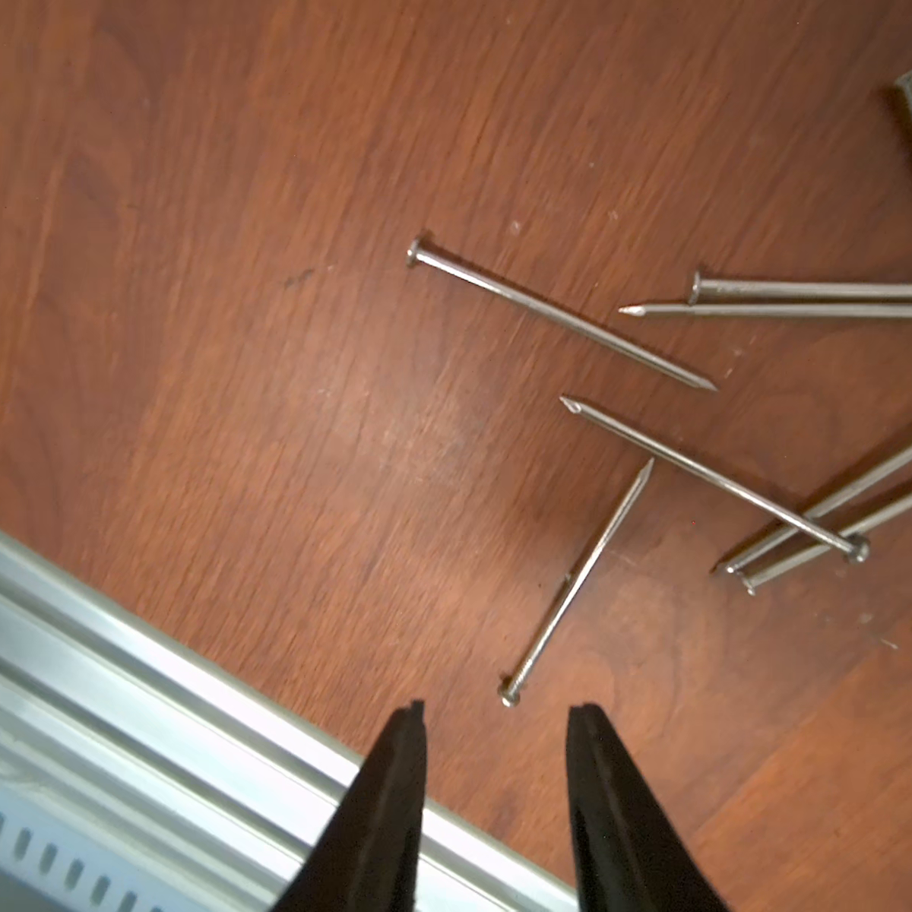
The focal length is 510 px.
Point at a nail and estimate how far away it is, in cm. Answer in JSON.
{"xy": [856, 549], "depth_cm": 11.8}
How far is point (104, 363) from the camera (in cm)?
13.1
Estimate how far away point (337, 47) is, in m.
0.106
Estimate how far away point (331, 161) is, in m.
0.112
